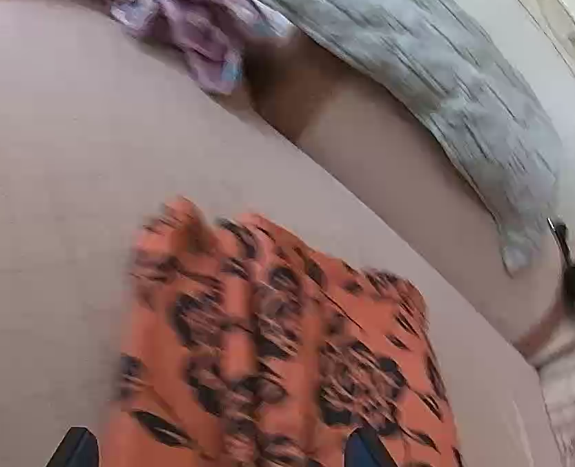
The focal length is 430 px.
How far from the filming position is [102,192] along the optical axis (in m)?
0.264

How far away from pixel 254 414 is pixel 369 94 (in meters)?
0.532

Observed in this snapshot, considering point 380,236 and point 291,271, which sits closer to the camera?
point 291,271

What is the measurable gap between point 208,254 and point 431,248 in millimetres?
558

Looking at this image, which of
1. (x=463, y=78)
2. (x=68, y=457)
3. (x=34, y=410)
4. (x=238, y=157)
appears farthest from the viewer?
(x=463, y=78)

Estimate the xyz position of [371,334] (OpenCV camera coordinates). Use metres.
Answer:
(0.064, 0.074, 0.309)

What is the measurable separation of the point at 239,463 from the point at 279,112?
1.760 feet

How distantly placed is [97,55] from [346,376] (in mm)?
384

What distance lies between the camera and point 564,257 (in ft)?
2.711

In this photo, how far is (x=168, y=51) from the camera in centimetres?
49.6

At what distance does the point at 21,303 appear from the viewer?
0.174m

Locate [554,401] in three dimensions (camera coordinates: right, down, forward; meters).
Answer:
(0.633, 0.335, 0.781)

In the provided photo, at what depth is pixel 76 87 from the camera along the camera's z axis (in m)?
0.325

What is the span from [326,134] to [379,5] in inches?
8.54

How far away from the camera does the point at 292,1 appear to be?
50.4cm

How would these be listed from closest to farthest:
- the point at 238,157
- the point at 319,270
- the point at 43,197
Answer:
the point at 43,197 < the point at 319,270 < the point at 238,157

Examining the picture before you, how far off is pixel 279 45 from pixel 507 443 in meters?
0.659

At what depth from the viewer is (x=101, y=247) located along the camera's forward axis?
0.233m

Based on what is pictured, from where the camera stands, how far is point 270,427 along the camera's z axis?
7.60 inches

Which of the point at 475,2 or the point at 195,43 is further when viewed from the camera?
the point at 475,2

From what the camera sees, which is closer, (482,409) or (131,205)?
(131,205)

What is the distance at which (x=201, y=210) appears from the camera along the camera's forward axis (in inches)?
12.83

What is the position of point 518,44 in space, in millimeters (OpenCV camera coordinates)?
(497, -424, 747)
